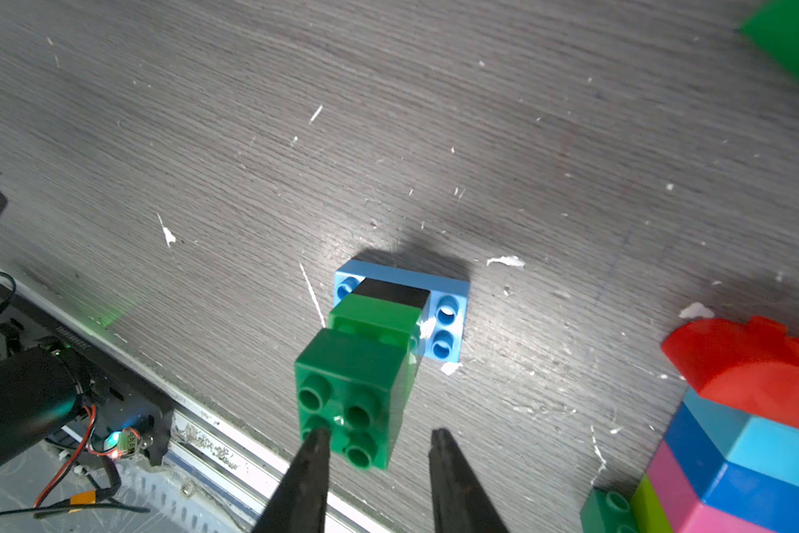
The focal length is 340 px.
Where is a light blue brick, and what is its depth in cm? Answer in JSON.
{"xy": [730, 428], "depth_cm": 11.9}
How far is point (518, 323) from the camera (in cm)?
16.1
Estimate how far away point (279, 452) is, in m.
0.237
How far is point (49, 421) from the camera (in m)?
0.251
